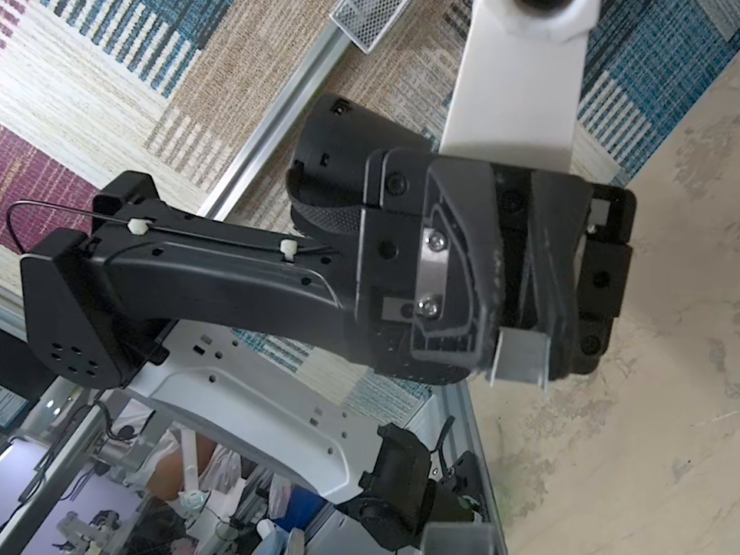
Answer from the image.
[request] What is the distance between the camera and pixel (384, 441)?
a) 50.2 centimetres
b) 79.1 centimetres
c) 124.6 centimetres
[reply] a) 50.2 centimetres
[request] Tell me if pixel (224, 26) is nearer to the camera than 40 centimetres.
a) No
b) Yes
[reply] a) No
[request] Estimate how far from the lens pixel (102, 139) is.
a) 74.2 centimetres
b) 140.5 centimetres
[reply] a) 74.2 centimetres
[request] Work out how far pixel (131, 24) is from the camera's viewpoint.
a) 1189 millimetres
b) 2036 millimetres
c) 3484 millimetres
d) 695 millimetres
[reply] d) 695 millimetres
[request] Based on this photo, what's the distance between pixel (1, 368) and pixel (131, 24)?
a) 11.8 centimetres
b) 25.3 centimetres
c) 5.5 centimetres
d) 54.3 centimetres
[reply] d) 54.3 centimetres
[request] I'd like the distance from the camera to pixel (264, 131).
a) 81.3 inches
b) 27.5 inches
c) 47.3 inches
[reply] b) 27.5 inches
